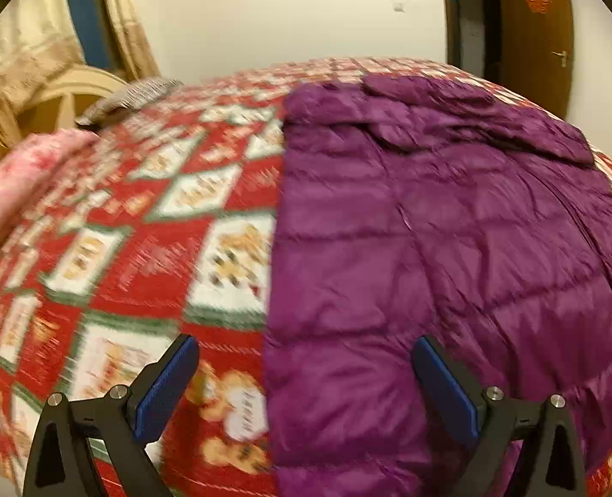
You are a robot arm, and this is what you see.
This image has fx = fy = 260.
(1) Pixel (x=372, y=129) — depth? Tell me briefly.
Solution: About 23.8 cm.
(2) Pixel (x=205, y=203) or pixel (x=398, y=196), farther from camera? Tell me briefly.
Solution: Pixel (x=205, y=203).
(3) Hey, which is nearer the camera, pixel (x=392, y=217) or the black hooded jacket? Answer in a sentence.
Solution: The camera can't see the black hooded jacket from here.
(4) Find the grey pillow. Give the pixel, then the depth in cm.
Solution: (x=127, y=98), 92.0 cm
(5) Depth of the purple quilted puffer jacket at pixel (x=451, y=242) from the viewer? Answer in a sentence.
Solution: I'd say 13.4 cm.
